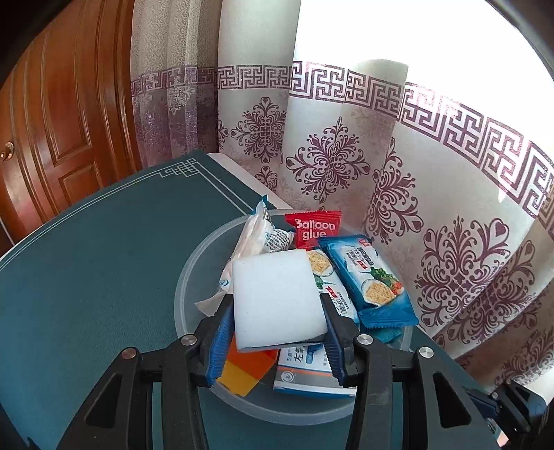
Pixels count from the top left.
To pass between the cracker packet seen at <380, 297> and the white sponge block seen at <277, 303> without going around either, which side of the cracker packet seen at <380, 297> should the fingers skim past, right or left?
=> Left.
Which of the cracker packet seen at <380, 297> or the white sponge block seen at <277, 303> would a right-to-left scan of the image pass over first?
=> The cracker packet.
